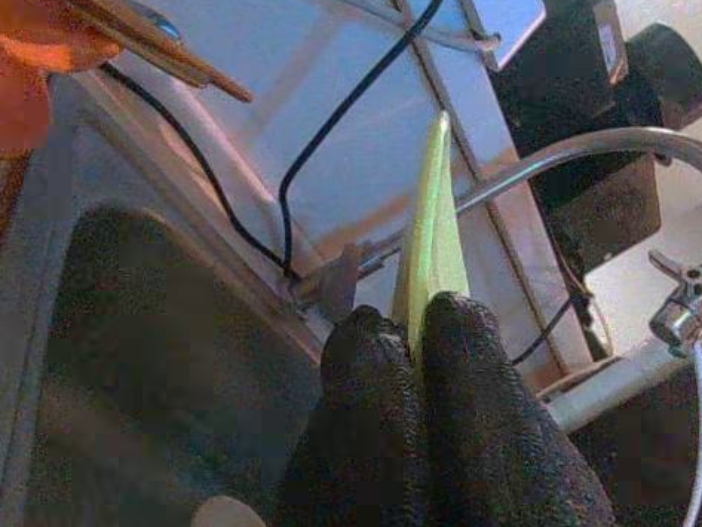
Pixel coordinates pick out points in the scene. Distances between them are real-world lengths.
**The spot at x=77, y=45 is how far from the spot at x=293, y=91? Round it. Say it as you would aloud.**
twenty-six centimetres

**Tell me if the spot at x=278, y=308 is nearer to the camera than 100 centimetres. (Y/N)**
Y

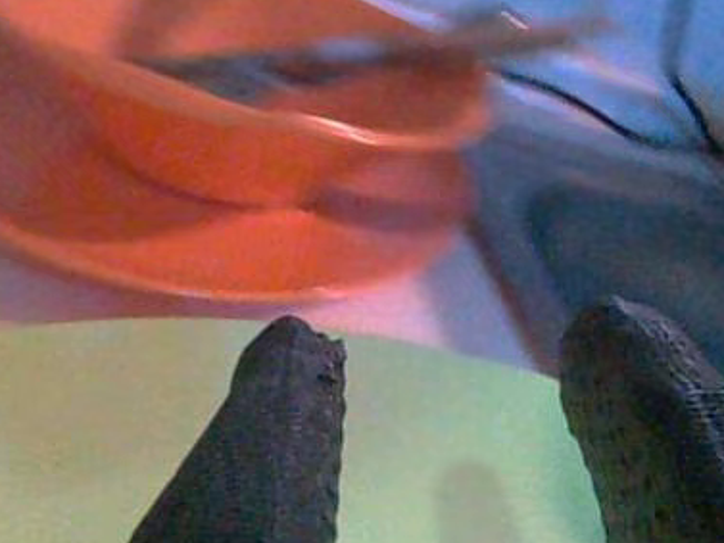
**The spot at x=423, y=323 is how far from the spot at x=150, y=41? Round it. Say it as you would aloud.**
sixteen centimetres

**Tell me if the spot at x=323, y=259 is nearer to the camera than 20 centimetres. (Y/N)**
N

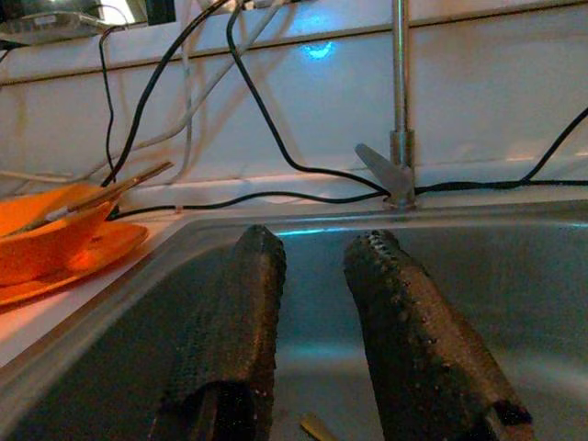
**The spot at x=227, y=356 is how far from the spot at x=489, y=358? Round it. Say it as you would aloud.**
four centimetres

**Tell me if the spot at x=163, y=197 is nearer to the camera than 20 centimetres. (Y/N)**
N

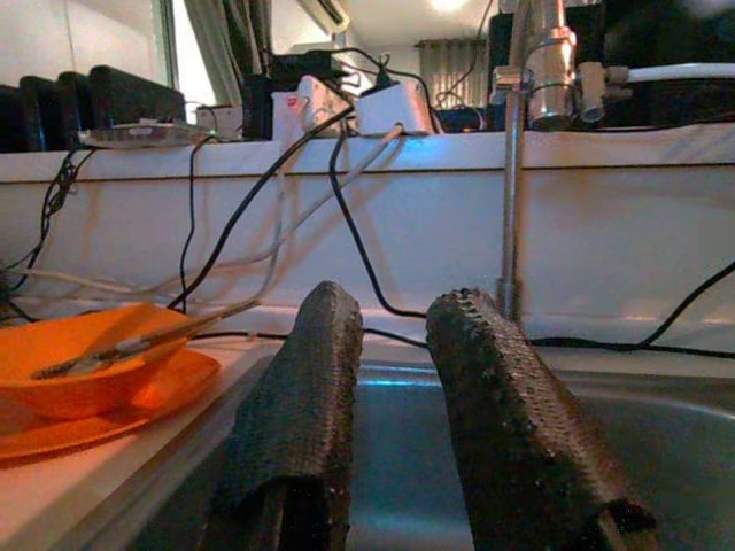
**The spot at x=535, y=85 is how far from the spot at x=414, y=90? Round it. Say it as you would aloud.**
twenty-three centimetres

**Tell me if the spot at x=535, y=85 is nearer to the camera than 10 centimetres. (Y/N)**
N

